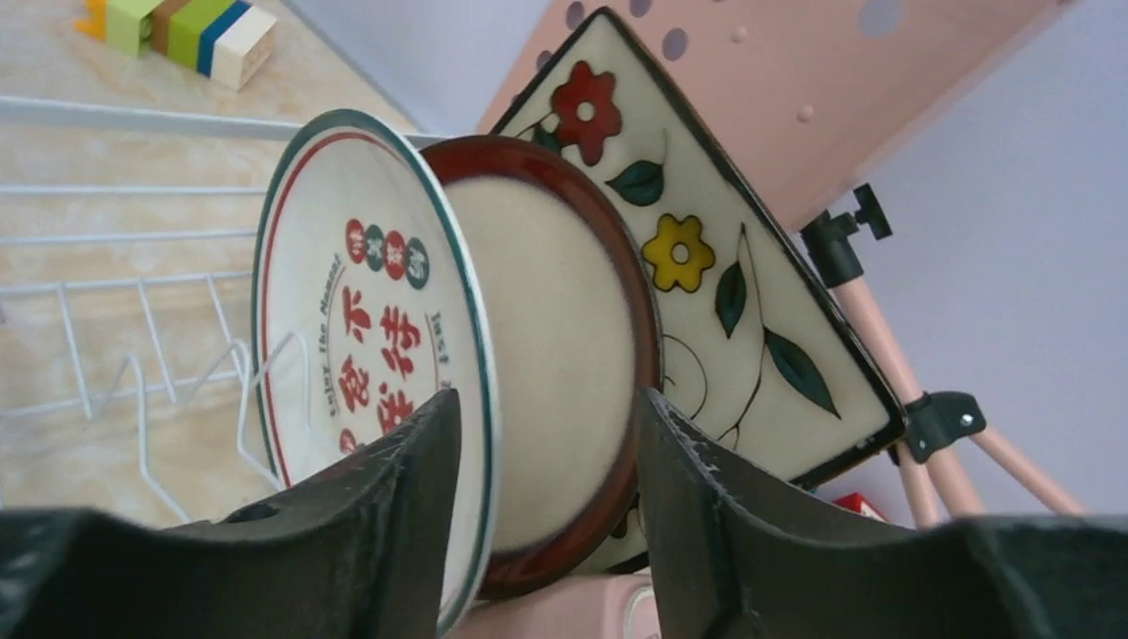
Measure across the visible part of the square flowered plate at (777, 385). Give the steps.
Real span ≈ 21.1 cm
Edges: (546, 64), (839, 472)
Span in the image = √((839 − 546)² + (472 − 64)²) = 502 px
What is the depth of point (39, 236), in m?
0.295
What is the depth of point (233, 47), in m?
0.398
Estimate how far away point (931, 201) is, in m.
0.385
